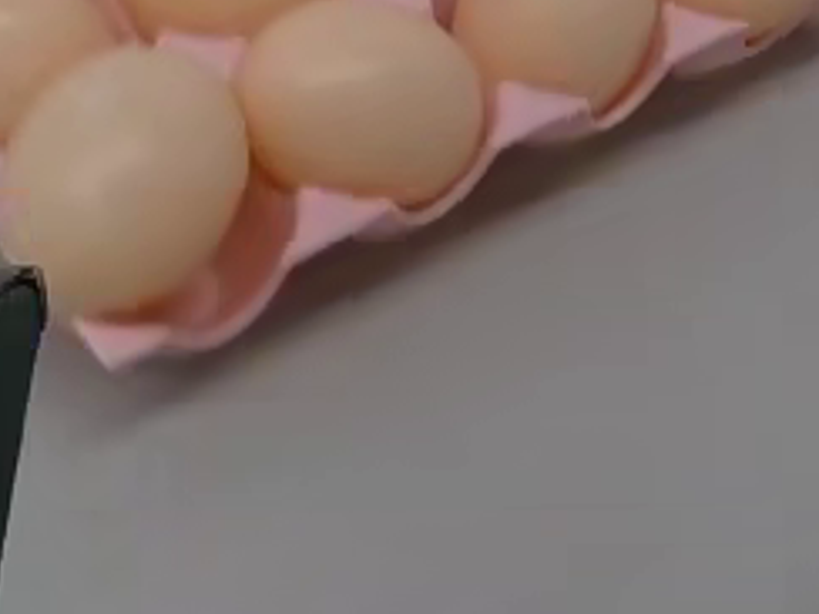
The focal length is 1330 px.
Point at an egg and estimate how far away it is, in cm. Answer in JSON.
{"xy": [364, 105], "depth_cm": 22.7}
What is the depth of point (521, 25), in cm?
24.8
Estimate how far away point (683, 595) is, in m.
0.216
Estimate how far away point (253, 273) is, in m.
0.226
